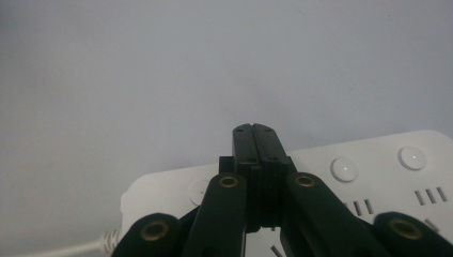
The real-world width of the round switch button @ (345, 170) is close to 15mm.
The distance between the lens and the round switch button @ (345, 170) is 136mm.
